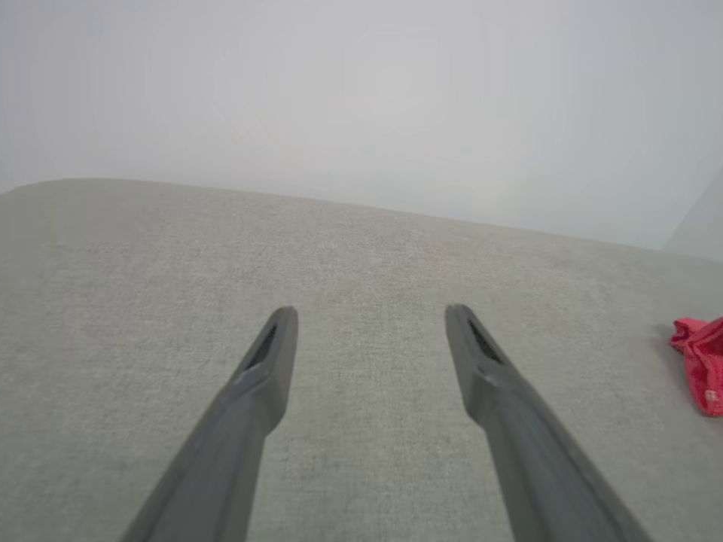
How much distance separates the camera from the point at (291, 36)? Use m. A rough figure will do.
0.44 metres
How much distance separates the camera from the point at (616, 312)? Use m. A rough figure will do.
0.31 metres
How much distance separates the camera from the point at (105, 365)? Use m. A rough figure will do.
0.20 metres
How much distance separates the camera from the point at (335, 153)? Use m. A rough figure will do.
0.54 metres
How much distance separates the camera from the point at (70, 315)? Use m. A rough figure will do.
0.23 metres
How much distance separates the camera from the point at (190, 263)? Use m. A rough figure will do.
0.28 metres
